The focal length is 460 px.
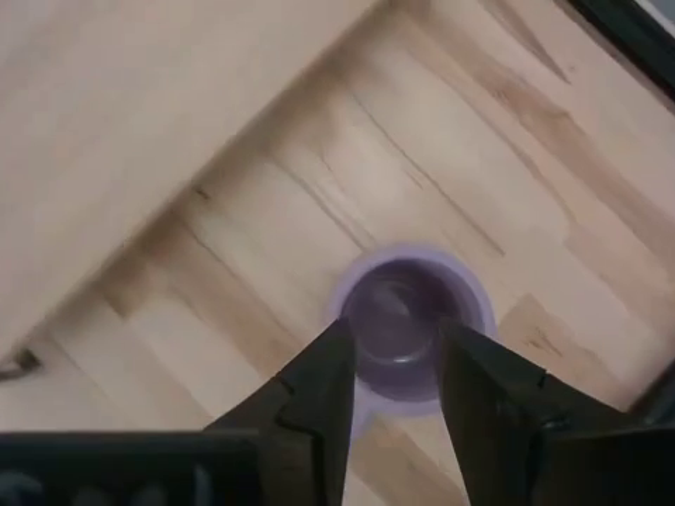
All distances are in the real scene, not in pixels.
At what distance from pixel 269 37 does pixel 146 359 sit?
9.12 inches

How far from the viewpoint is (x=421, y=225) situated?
12.81 inches

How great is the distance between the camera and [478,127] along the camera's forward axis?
33.3 centimetres

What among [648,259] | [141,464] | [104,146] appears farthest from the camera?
[648,259]

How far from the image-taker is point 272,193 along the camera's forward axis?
0.331 metres

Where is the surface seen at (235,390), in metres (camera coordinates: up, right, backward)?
(-0.095, -0.070, -0.317)

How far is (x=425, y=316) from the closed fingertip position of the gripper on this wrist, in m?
0.191

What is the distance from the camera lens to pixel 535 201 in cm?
32.5

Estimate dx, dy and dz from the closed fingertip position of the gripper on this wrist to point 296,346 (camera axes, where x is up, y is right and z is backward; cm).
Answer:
(-4.6, -4.2, -21.0)

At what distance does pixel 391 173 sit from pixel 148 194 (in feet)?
0.538

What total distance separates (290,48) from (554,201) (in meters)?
0.212

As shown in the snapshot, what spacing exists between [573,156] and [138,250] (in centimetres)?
32.1

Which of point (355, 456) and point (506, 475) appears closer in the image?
point (506, 475)

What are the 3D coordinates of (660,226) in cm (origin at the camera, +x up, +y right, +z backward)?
(1.9, 23.3, -32.2)

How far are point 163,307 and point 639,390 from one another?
13.33 inches

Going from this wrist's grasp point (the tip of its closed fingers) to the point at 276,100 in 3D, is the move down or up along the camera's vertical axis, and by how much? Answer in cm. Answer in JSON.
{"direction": "up", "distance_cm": 11.7}

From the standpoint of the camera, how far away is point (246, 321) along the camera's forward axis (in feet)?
1.053

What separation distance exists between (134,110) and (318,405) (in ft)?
0.923

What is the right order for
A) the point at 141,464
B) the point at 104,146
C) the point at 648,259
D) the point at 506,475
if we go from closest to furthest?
the point at 141,464 → the point at 506,475 → the point at 104,146 → the point at 648,259

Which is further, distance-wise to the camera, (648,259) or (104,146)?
(648,259)

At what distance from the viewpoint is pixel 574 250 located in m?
0.321

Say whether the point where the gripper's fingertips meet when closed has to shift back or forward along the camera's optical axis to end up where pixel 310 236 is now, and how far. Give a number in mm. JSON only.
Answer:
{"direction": "forward", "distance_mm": 218}

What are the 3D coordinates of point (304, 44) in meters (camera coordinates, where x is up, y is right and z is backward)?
(0.134, -0.021, -0.294)

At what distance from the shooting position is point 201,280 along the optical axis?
325mm

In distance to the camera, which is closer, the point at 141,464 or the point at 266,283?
the point at 141,464

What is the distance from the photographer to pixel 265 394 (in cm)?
6.9

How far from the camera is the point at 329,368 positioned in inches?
3.04
